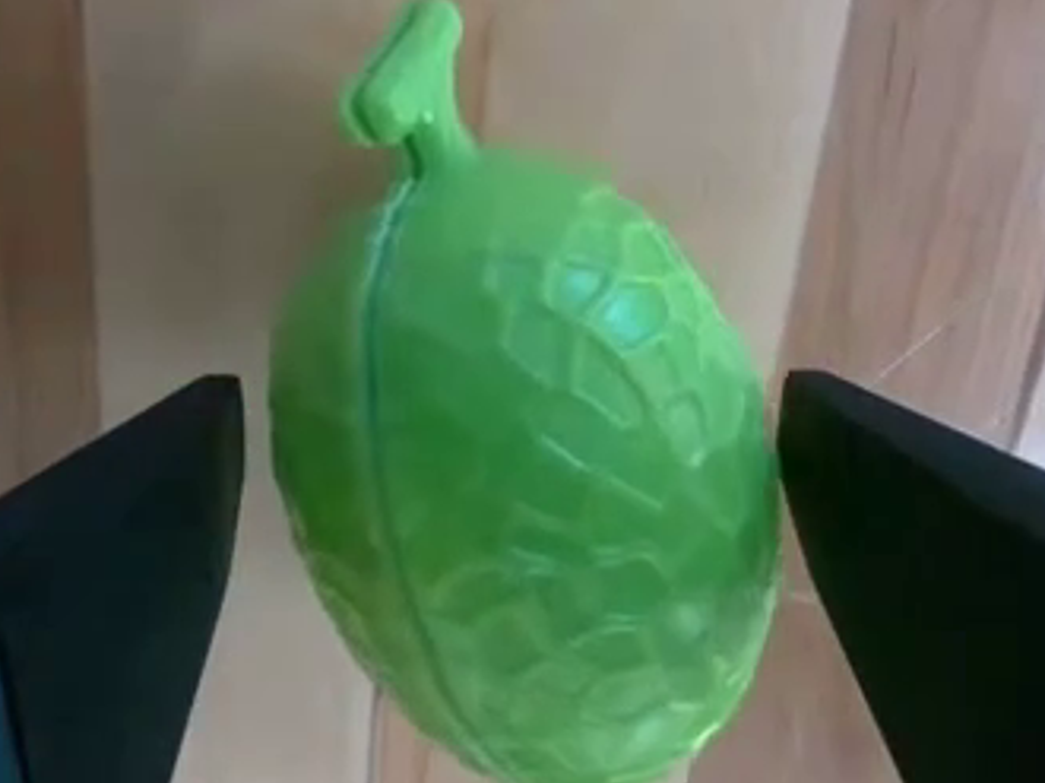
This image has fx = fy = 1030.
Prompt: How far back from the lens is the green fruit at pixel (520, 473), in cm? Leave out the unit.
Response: 9.0

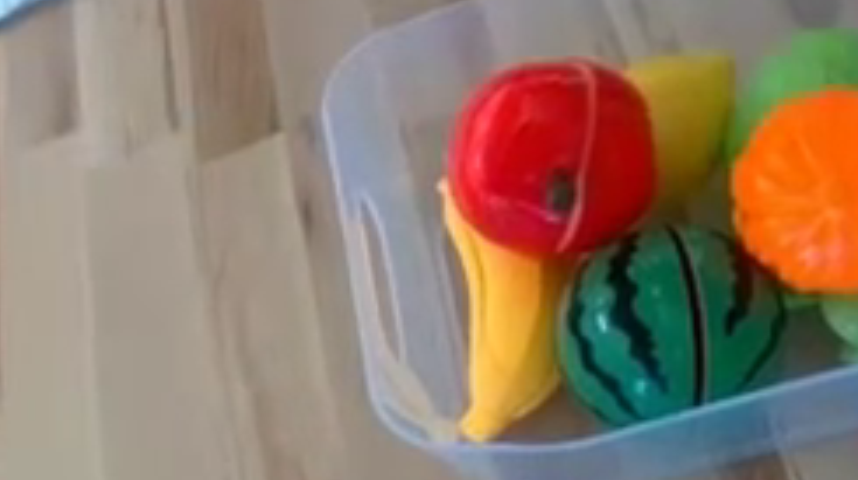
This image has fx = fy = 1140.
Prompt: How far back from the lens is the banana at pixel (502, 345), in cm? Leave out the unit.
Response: 34.0

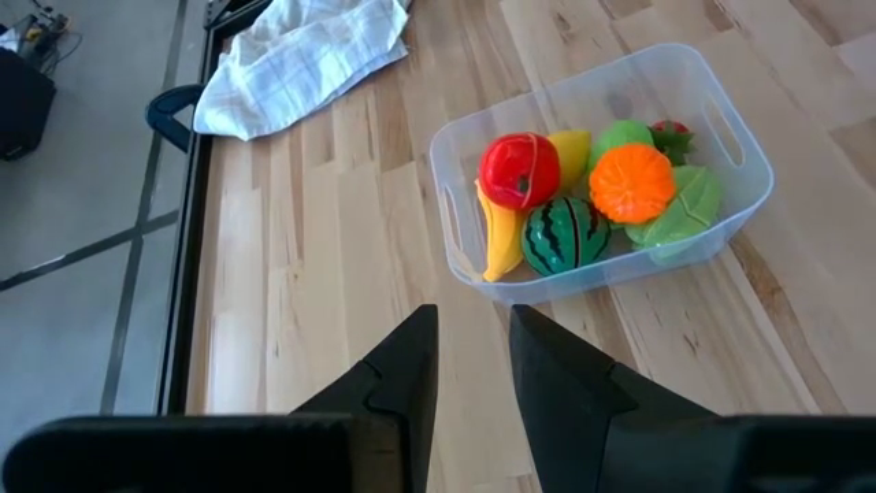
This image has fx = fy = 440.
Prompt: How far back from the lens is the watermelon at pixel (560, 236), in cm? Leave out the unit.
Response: 30.6

